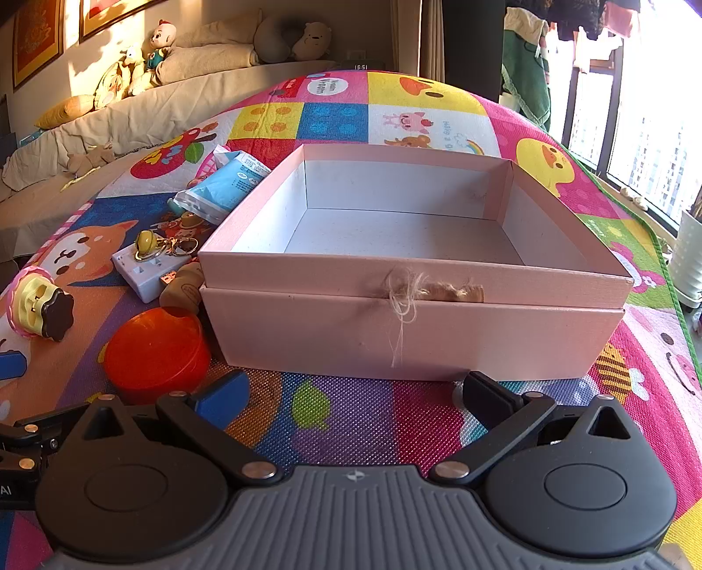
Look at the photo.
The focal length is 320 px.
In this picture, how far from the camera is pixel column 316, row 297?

4.9 inches.

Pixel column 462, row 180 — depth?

10.9 inches.

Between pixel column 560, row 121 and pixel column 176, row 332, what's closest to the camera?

Pixel column 176, row 332.

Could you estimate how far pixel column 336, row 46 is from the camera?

40.7 inches.

